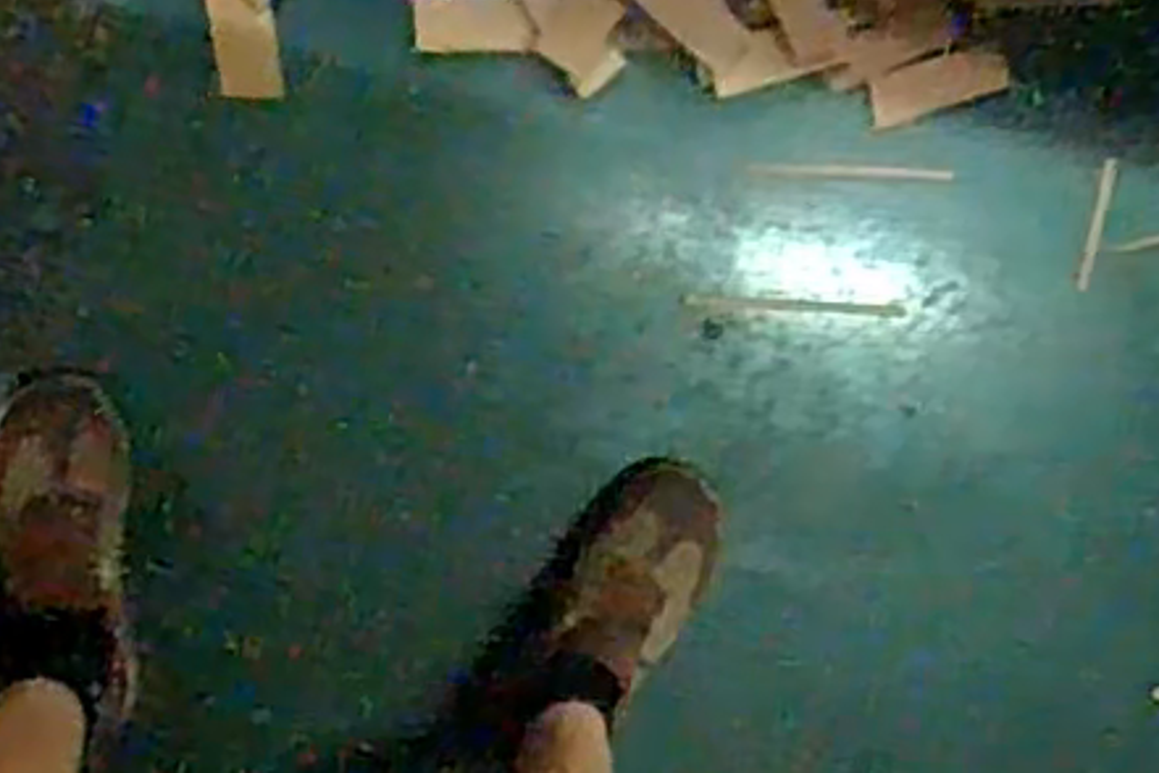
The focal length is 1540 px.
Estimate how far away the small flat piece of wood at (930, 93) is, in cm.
116.7
